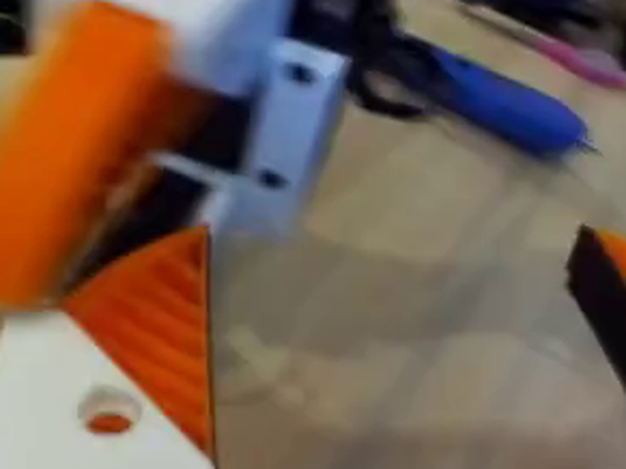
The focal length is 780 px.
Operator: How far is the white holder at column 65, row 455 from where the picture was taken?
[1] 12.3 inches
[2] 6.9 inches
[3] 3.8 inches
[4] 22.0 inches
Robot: 3
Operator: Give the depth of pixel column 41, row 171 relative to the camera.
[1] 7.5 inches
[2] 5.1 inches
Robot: 2
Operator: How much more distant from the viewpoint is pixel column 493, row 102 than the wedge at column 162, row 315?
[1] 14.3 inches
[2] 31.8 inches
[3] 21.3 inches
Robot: 3
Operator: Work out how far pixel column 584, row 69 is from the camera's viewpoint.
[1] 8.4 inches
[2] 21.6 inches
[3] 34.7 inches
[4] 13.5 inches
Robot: 3
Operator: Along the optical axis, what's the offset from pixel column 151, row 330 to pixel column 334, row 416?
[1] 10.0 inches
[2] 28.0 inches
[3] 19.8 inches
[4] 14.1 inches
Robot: 1
